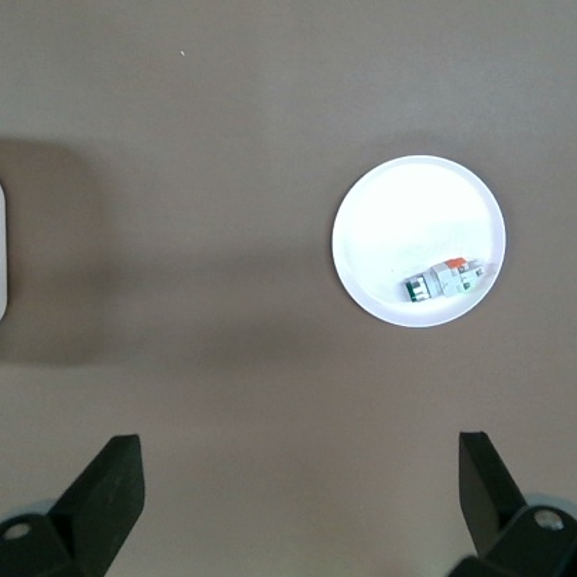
What left-right shift would put the TCP in line with the white plate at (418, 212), in cm? Tell me briefly. For the white plate: 10.3 centimeters right.
What's the approach-axis offset to the white plate from the fingertips, in cm? Tell me briefly. Roughly 42.6 centimeters ahead of the tips.
